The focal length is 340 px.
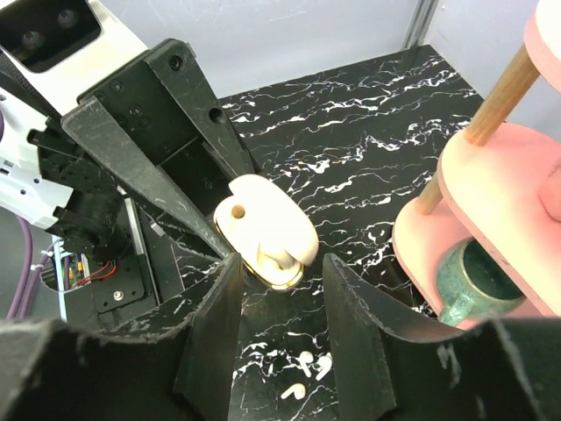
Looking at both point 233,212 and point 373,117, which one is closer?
point 233,212

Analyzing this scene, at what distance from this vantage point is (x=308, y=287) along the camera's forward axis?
518 mm

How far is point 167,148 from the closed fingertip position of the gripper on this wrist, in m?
0.103

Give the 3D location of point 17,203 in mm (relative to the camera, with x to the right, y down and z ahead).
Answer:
(-293, -12, 373)

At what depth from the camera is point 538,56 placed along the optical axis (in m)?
0.248

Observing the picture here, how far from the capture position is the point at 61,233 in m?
0.420

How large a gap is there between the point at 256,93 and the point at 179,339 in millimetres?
716

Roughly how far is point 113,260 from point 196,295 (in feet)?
1.564

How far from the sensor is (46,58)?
0.545 feet

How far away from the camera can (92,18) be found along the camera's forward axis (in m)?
0.166

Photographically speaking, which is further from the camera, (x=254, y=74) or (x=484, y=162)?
(x=254, y=74)

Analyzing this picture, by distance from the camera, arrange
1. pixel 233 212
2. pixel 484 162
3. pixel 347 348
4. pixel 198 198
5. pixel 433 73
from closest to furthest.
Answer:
pixel 347 348, pixel 233 212, pixel 198 198, pixel 484 162, pixel 433 73

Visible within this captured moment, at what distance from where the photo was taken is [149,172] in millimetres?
176

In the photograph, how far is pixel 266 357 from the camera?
0.467 meters

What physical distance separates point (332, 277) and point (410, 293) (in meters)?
0.452

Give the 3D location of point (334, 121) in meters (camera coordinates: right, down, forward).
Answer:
(0.101, -0.186, 0.689)

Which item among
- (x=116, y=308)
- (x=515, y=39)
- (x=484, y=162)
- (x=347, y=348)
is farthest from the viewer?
(x=515, y=39)

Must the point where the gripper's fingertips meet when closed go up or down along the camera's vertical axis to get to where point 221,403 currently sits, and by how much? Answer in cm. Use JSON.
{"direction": "down", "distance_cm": 3.3}

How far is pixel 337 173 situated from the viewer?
2.049ft

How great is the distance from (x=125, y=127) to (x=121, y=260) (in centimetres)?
38.6

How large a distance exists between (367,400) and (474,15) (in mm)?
848

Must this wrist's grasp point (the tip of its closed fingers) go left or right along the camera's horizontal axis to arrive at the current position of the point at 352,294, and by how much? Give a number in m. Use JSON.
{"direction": "right", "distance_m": 0.020}

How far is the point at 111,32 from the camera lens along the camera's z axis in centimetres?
18.0

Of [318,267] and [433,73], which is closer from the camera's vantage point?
[318,267]

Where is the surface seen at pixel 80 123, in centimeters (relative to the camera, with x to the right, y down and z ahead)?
(-9.8, -4.4, 16.4)

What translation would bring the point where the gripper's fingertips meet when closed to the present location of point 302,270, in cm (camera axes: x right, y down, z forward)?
(1.1, 0.8, 1.7)
